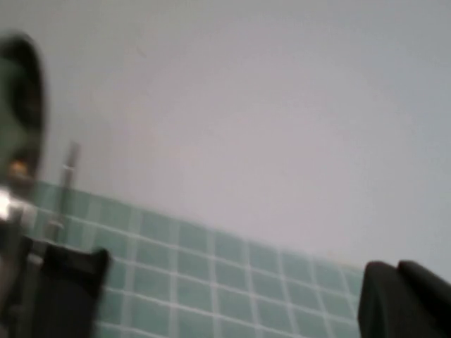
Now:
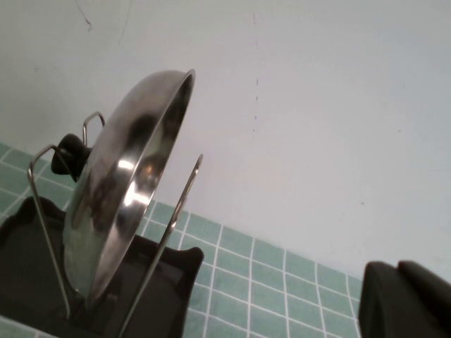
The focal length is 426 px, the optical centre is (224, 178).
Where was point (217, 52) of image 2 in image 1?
[96, 11]
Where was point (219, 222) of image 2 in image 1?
[131, 202]
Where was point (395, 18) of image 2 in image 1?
out of view
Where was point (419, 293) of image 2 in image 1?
on the gripper
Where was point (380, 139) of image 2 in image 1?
[296, 107]
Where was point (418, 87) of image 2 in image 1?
[334, 49]
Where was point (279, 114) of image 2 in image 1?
[181, 83]
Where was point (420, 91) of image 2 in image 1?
[336, 53]
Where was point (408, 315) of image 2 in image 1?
on the gripper
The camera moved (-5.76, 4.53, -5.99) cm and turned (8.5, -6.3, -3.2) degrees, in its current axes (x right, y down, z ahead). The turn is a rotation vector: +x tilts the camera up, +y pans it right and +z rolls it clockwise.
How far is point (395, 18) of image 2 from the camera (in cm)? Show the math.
In image 1: out of view, so can't triangulate
Estimated depth ≈ 45.7 cm
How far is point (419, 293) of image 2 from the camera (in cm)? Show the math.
In image 1: it moves with the camera, so can't triangulate
Estimated depth ≈ 9.7 cm
